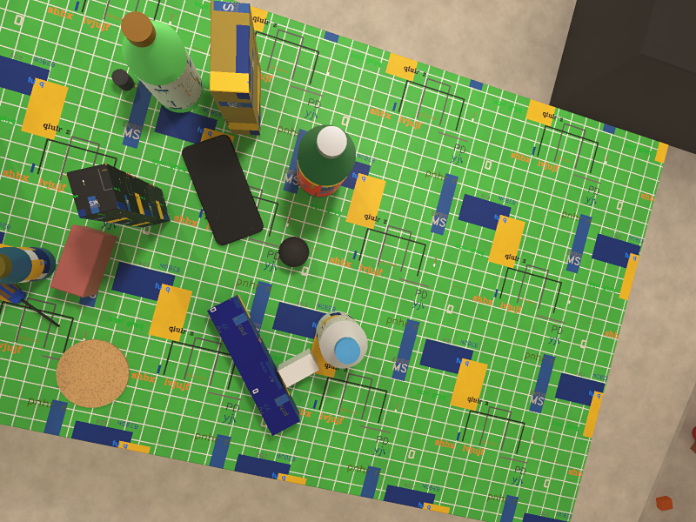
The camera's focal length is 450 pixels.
In camera coordinates, the phone seen at (x=223, y=190) has a depth of 632 mm.
Going straight from the box seen at (x=255, y=364) to the phone seen at (x=223, y=190) covers 246 mm.
The distance between the lens and the box seen at (x=255, y=364) is 615 mm.
Measured from the camera, the block seen at (x=297, y=367) is 625 mm away.
From the lens, the bottle seen at (x=161, y=62) is about 493 mm away.
From where the picture was taken, the spot at pixel (x=629, y=422) is about 1583 mm away.
